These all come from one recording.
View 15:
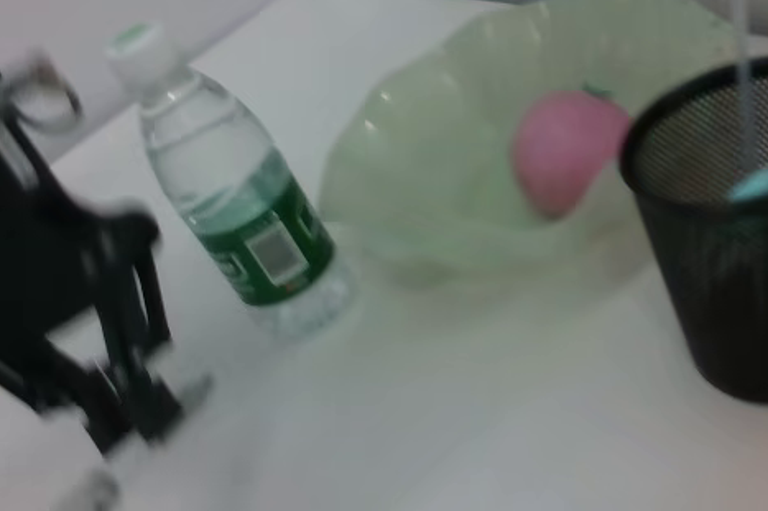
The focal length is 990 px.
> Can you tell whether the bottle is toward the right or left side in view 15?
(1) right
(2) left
2
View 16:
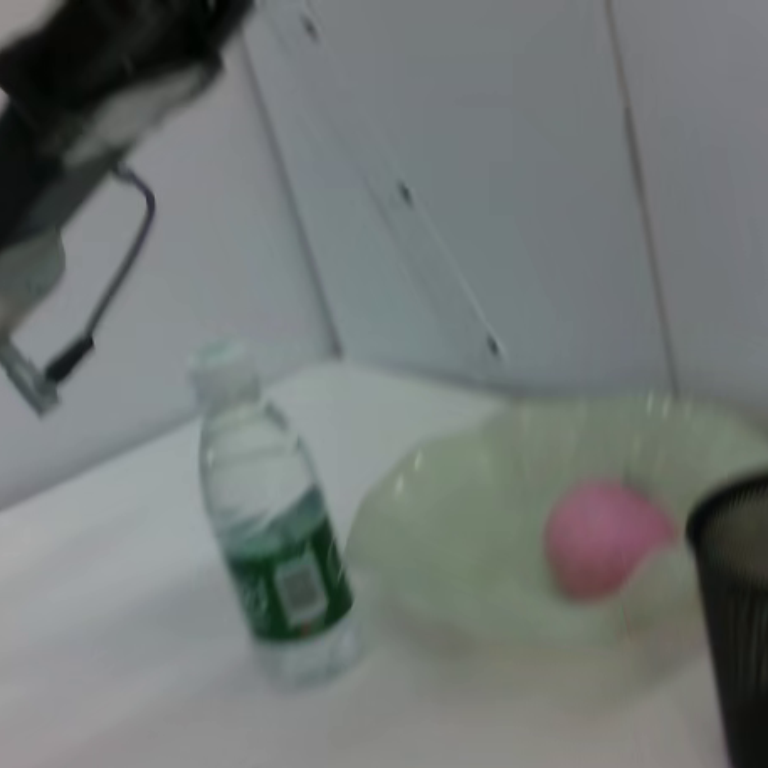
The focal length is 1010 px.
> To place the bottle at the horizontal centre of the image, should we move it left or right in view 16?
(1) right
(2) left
1
